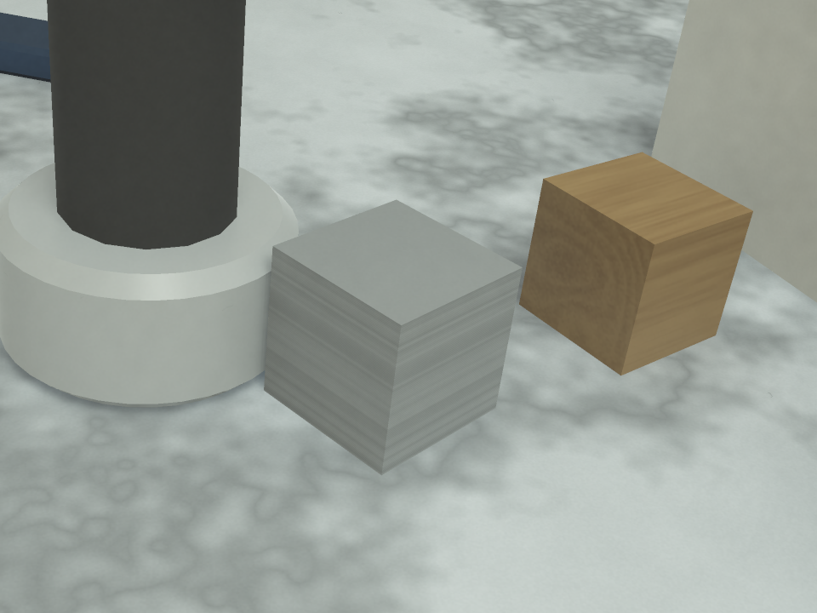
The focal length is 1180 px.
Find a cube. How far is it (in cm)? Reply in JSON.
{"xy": [632, 260], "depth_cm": 28.5}
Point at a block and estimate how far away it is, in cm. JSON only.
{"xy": [388, 331], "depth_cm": 23.8}
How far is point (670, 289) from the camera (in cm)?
29.3
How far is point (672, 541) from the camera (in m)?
0.248
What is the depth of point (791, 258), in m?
0.348
